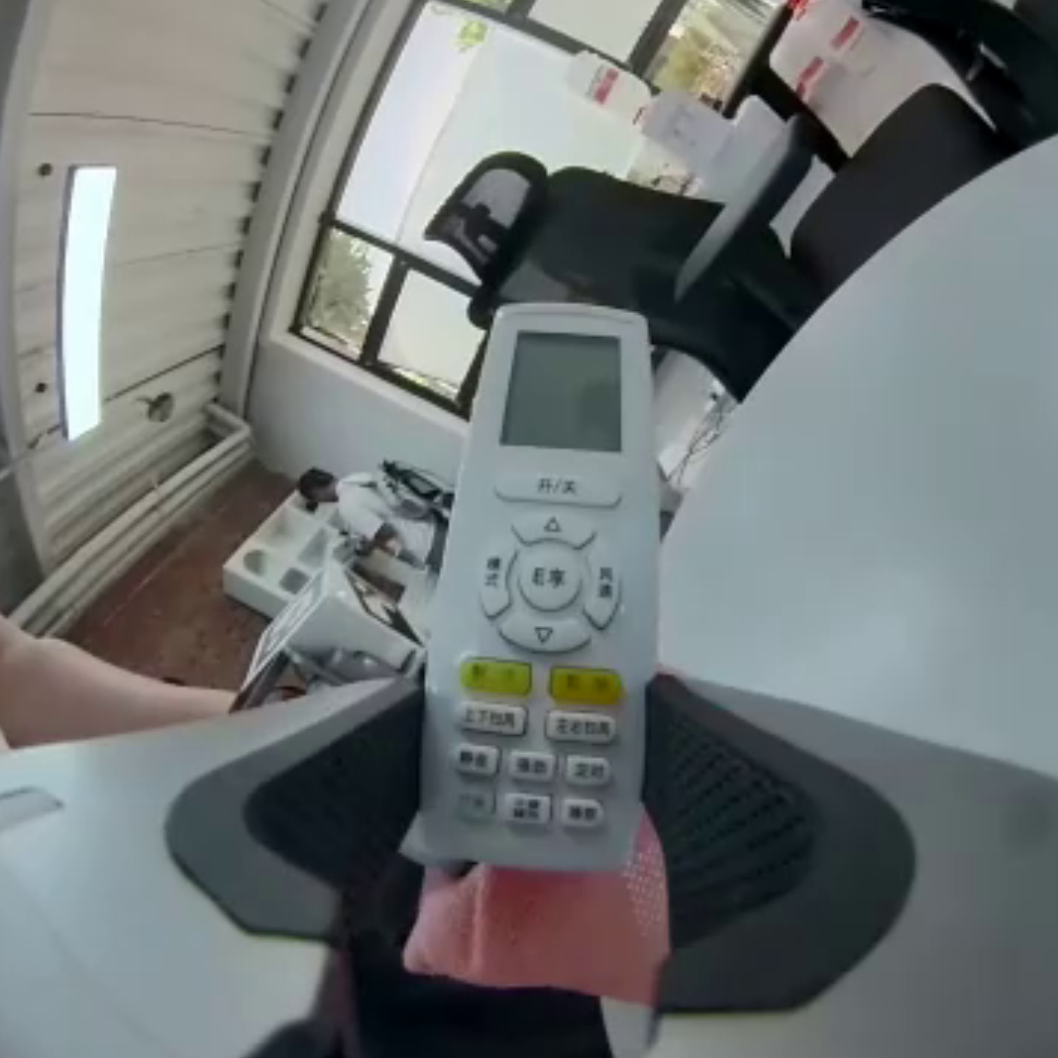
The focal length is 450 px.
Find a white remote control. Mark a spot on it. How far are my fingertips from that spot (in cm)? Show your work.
Where the fingertips would meet: at (513, 677), depth: about 10.7 cm
White remote control: at (539, 664), depth: about 9.4 cm
Ahead = object depth - fingertip depth = 9.4 - 10.7 = -1.3 cm
Right of the fingertips: about 0.7 cm
Down from the fingertips: about -0.9 cm
Total distance = sqrt(ahead^2 + right^2 + down^2) = sqrt((-1.3)^2 + 0.7^2 + (-0.9)^2) = 1.7 cm
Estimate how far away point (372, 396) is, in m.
3.355
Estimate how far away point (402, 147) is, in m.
2.738
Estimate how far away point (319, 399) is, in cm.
341.4
